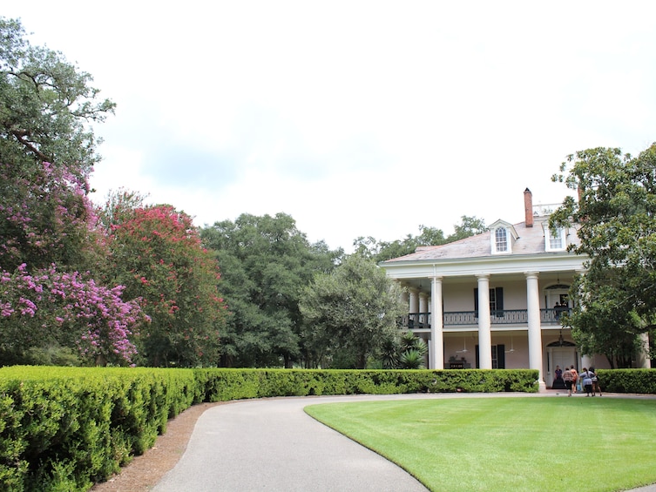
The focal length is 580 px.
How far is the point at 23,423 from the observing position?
18.7ft

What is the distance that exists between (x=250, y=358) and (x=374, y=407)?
1033 inches

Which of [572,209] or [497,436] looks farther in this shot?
[572,209]

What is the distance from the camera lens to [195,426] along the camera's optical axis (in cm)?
1437

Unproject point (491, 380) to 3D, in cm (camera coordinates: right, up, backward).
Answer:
(841, -689, -2939)

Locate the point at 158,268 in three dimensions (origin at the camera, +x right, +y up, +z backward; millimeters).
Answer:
(-6138, -821, -20933)

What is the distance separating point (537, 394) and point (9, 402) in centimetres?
2606

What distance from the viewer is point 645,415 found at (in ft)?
52.5

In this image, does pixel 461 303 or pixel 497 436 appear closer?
pixel 497 436

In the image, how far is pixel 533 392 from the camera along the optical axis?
29.4 meters

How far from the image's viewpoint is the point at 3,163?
15314 millimetres

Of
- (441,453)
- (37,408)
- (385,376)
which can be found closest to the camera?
(37,408)

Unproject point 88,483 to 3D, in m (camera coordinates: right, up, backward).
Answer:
(-2.91, -2.89, -7.05)

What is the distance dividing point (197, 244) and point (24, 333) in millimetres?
10258

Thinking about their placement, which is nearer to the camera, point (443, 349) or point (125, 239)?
point (125, 239)

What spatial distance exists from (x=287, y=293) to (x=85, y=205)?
89.1 feet

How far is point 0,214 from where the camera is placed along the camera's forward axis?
48.1 feet

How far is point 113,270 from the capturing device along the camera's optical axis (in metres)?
20.4

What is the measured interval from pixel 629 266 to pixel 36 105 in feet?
59.9

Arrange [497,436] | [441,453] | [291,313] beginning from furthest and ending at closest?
[291,313] > [497,436] > [441,453]

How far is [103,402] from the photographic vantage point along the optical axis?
7.72 metres

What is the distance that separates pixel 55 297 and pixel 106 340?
270cm

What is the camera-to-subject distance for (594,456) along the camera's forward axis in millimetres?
9263
